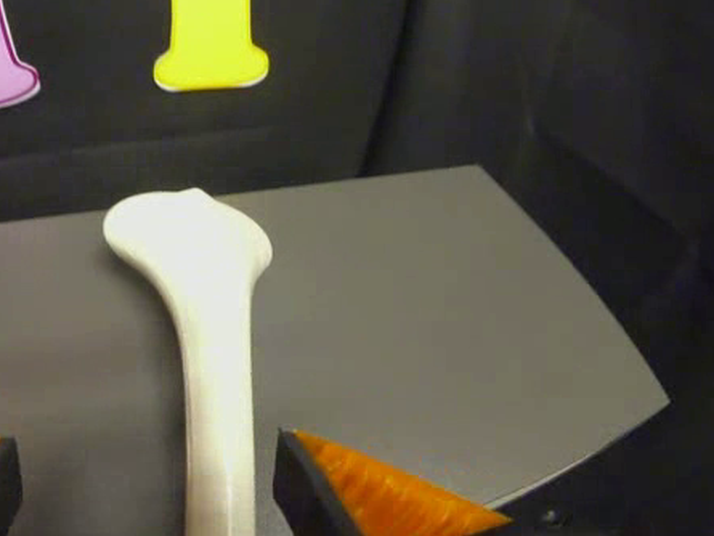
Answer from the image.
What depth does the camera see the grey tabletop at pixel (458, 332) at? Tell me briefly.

Around 37.1 cm.

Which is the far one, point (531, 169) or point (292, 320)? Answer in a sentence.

Point (531, 169) is the more distant one.

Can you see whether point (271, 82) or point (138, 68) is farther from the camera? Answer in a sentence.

Point (271, 82) is further.

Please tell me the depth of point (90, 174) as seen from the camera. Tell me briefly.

Somewhere near 74.7 cm.

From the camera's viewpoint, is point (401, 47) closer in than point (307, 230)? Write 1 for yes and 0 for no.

0

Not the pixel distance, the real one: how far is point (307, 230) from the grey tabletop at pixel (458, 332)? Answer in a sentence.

They're about 15.5 cm apart.

